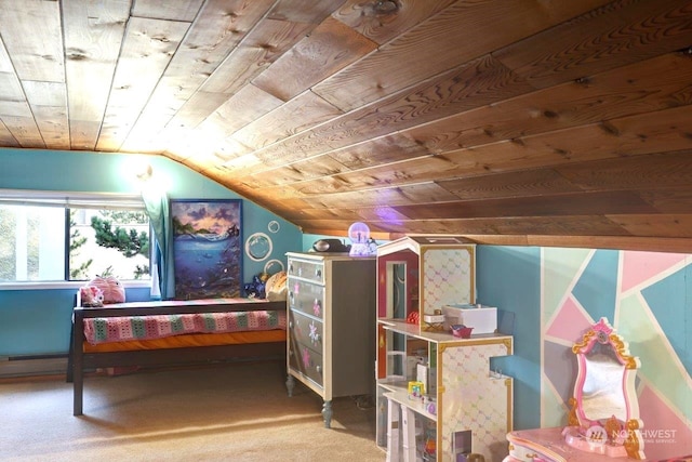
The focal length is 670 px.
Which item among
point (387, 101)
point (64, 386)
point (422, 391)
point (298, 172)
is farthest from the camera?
point (64, 386)

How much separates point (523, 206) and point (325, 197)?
1959 mm

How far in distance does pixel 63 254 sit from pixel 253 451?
304 cm

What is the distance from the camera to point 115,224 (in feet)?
20.0

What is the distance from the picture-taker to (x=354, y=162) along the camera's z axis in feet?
11.2

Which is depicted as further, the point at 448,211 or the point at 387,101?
the point at 448,211

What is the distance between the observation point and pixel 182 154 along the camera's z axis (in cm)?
558

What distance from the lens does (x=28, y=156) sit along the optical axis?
573 centimetres

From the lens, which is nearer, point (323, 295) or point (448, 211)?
point (448, 211)

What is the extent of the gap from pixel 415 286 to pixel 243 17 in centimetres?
231

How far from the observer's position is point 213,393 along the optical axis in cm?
520

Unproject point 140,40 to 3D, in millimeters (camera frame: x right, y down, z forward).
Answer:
(-732, -677, 2387)

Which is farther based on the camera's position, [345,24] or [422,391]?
[422,391]

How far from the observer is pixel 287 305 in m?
5.19

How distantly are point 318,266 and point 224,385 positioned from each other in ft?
5.21

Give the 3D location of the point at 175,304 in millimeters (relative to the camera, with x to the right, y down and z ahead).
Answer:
(-1319, 569, 5199)

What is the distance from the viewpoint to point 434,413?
10.5 ft

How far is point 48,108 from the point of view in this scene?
12.4 ft

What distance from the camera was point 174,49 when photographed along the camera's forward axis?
2.49 m

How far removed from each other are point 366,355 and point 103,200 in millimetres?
2933

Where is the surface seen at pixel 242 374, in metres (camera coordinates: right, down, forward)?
(-0.89, 1.24, 5.77)

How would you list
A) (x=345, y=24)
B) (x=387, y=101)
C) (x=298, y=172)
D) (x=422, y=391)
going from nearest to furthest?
1. (x=345, y=24)
2. (x=387, y=101)
3. (x=422, y=391)
4. (x=298, y=172)

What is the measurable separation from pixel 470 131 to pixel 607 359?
39.9 inches
